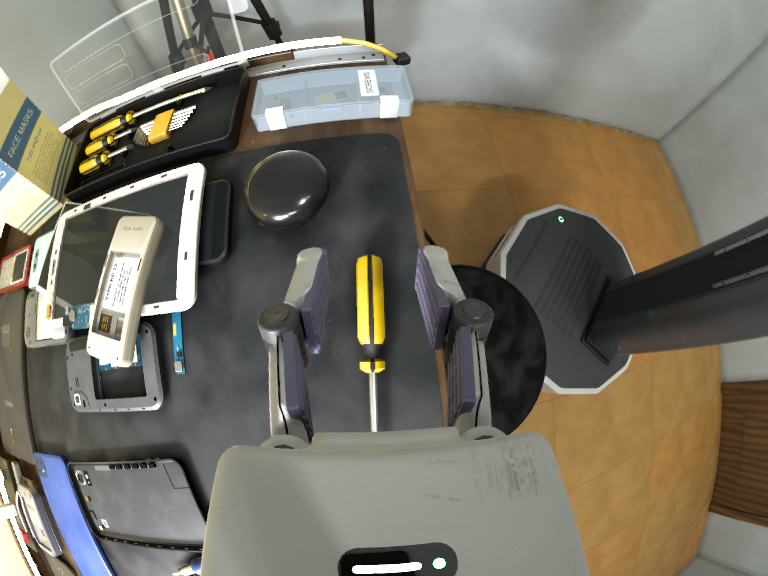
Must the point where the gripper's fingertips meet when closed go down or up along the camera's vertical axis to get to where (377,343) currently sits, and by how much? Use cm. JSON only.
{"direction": "down", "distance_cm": 3.2}

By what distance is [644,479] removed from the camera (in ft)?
2.714

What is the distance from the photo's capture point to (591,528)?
2.551 feet

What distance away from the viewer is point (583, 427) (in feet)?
2.898

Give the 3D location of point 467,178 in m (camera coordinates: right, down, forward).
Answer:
(0.317, -0.416, 1.073)

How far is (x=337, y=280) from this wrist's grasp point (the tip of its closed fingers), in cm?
5.5

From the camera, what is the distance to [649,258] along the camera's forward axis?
3.501ft

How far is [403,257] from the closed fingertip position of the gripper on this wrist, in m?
0.061

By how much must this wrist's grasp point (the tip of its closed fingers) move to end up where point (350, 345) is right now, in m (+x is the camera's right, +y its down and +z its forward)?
(-0.015, 0.036, 0.041)

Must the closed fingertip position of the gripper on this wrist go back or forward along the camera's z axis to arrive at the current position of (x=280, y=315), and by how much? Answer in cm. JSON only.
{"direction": "back", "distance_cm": 3.7}

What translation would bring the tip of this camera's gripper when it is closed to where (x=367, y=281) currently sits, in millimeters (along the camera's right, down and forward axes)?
(-5, -2, 36)

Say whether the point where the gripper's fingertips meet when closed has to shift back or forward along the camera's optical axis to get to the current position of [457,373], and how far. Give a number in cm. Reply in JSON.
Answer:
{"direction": "back", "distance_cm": 4.8}

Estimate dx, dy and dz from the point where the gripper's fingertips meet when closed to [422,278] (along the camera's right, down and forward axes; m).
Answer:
(0.022, -0.003, -0.003)

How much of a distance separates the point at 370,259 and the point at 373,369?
0.063 m

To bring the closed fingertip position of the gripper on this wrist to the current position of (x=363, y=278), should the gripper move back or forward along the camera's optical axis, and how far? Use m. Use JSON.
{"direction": "forward", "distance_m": 0.036}

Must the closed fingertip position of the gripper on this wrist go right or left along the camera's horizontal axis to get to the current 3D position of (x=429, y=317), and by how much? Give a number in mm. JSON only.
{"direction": "right", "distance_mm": 23}

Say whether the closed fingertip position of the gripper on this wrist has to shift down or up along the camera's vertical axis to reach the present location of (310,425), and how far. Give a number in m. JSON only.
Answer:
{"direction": "down", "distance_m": 0.043}

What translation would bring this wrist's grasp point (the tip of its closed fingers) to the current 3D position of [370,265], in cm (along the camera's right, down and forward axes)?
(-0.3, -1.2, 3.8)
